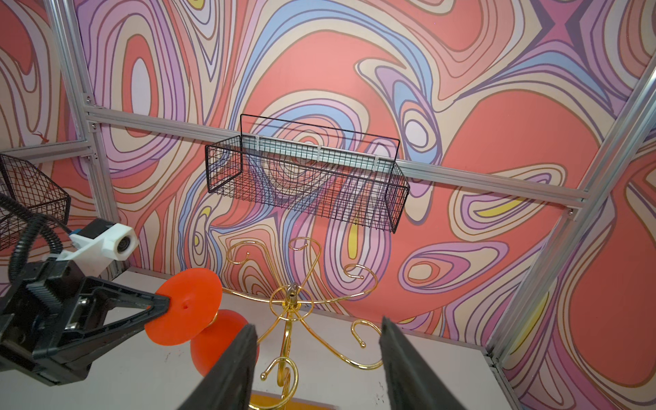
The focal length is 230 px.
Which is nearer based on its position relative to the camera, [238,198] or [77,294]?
[77,294]

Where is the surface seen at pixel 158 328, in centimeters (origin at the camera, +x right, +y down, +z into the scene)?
(-15.6, 11.3, 22.6)

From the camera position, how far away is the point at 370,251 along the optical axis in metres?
0.659

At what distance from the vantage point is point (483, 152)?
20.81 inches

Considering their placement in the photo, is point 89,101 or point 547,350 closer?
point 547,350

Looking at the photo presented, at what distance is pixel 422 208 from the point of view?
59.6 cm

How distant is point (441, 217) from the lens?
0.596 meters

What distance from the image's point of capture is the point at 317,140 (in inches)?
22.85

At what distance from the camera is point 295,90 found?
548 mm

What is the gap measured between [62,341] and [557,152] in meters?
0.828

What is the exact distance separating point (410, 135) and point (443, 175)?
0.116m

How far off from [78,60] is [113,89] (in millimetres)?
84

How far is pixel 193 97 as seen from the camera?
0.580 meters

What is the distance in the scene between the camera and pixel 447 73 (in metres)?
0.495

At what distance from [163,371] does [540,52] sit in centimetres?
100.2

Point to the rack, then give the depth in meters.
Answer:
(291, 301), 0.302 meters

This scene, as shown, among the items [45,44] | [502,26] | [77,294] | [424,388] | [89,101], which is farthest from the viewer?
[89,101]

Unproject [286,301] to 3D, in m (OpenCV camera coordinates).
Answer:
(-0.041, 0.119, 0.303)
